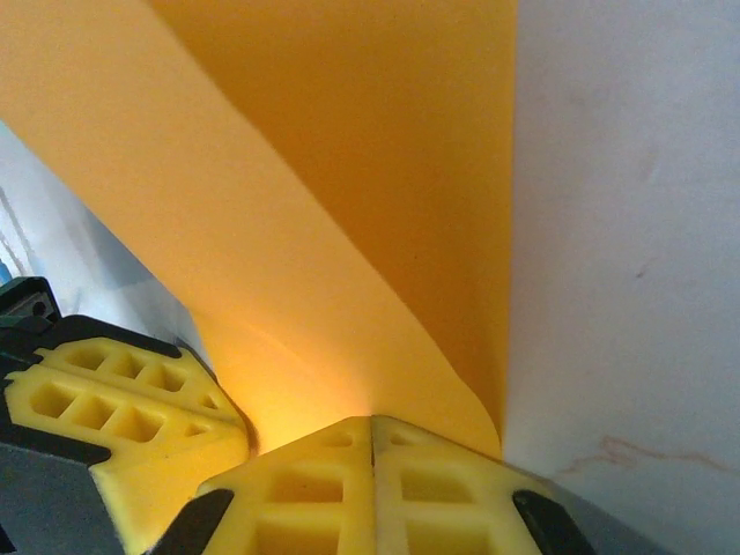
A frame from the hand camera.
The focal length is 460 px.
What distance is there between the curved paper at pixel 324,197 and pixel 538,393 (millimeters)?
Answer:
That's roughly 43 millimetres.
Does the gap between the lens and pixel 426,342 exceed 120 millimetres? Answer yes or no.
Answer:
No.
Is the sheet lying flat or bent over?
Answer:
Bent over
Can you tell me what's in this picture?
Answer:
Yellow and black gripper fingers are at a sheet of orange paper that is bent over itself on a pale, marked surface.
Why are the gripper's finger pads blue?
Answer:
They aren't blue; they're yellow.
